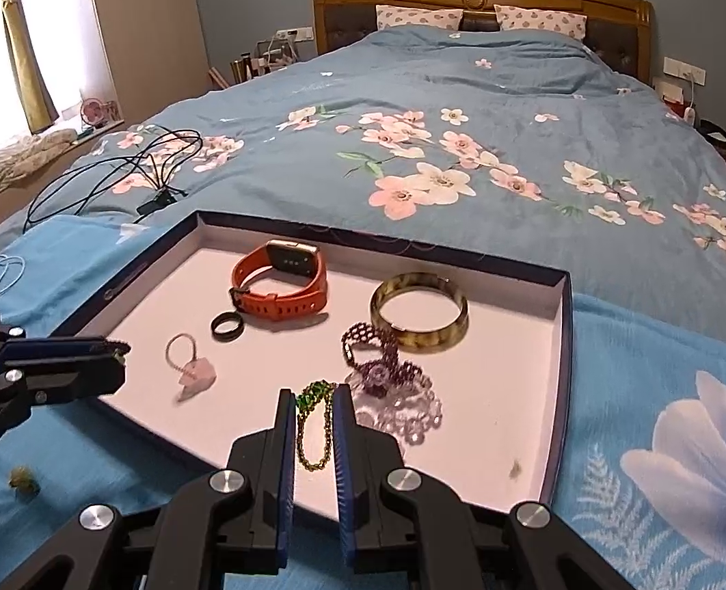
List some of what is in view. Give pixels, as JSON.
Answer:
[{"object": "green-beaded gold chain", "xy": [314, 437]}]

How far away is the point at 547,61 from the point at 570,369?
164.6 centimetres

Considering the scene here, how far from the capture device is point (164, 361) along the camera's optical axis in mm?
244

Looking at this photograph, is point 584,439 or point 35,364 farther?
point 584,439

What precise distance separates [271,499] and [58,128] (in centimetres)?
273.2

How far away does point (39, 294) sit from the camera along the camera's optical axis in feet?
1.00

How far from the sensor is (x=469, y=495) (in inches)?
6.82

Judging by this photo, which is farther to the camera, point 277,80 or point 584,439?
point 277,80

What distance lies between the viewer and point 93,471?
181 mm

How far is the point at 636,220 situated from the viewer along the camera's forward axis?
0.53m

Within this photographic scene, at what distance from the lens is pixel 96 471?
7.16 inches

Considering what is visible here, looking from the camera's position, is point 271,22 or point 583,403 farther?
point 271,22

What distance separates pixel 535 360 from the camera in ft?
0.76

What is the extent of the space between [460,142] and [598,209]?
285 millimetres

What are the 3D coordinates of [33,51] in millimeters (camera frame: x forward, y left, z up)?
(1535, 1825, 1430)

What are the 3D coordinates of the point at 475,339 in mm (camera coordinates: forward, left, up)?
(248, -69, -27)

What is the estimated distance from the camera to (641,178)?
0.67 meters

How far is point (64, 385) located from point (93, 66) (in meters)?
2.67
